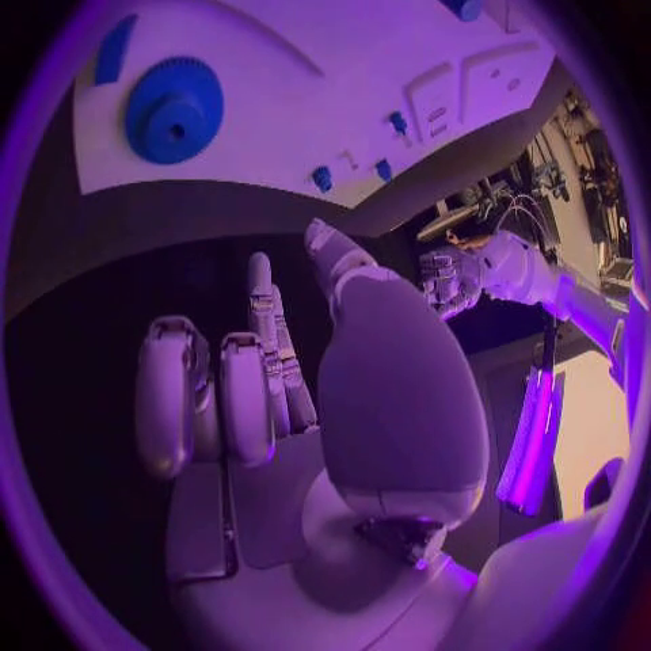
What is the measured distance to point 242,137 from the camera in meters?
0.11

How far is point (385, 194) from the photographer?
34.2 centimetres

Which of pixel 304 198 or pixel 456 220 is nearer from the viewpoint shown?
pixel 304 198

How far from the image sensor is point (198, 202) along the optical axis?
0.15 meters

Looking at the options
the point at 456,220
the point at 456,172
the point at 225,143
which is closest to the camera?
the point at 225,143

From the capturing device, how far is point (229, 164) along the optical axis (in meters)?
0.13

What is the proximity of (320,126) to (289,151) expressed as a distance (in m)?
0.04

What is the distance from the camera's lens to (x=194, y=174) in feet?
0.38

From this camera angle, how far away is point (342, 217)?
384 mm

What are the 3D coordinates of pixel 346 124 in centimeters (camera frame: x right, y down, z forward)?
(2.6, -16.0, 13.8)

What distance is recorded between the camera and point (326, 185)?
0.657ft

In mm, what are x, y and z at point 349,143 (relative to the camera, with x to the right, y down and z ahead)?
(33, -165, 166)

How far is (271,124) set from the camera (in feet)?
0.36

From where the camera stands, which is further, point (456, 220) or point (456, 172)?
point (456, 220)

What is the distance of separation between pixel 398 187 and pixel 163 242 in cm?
42.1

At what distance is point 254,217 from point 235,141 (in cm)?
13.1

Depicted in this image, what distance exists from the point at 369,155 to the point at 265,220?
0.17 m

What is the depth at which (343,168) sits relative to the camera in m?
0.21

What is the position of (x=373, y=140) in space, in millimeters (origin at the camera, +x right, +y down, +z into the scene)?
(64, -179, 172)

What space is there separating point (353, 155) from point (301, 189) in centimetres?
7.6

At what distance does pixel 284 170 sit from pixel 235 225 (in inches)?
4.11

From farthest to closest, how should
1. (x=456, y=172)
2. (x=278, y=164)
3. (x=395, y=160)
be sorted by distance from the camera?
1. (x=456, y=172)
2. (x=395, y=160)
3. (x=278, y=164)

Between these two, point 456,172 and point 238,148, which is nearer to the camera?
point 238,148
